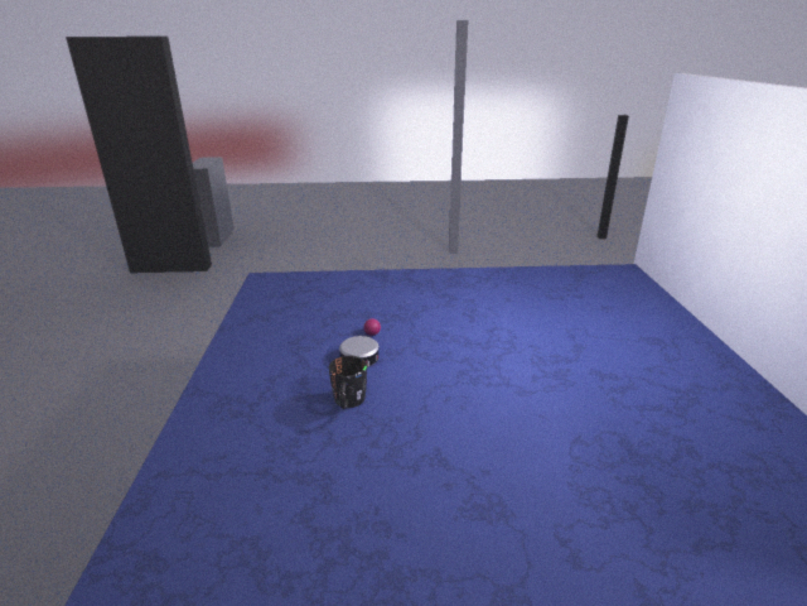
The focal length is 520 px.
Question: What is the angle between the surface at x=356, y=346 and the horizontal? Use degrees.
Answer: 0°

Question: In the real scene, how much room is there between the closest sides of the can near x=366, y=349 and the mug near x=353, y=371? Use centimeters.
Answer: 6.3 centimeters

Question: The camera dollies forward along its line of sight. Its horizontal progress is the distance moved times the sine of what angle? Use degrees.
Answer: 63°

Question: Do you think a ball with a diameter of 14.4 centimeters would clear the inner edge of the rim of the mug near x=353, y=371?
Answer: No

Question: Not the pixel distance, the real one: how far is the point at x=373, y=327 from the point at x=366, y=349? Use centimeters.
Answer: 10.3 centimeters

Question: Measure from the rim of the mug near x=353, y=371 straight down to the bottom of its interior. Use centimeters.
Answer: 7.4 centimeters

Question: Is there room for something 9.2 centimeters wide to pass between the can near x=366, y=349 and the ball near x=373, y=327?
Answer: No

